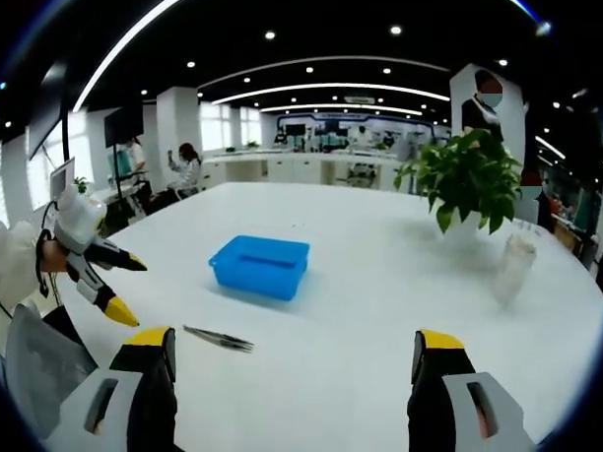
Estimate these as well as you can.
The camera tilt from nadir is 66°.
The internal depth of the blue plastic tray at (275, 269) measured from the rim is 1.9 inches.
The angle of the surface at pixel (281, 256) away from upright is 12°.
